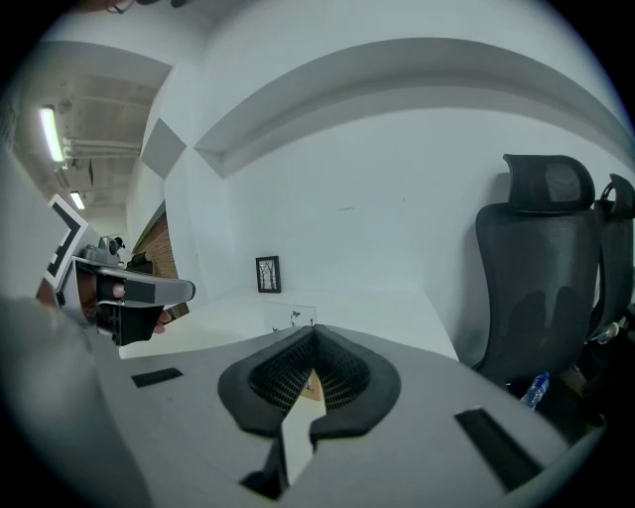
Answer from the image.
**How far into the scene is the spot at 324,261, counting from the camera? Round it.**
52 cm.

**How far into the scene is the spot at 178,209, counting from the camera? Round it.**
57 cm.

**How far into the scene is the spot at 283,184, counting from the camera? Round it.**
53 cm.

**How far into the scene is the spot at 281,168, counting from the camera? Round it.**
52 cm.

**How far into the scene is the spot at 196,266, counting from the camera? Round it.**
56 cm.

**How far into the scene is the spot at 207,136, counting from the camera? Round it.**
47 cm.

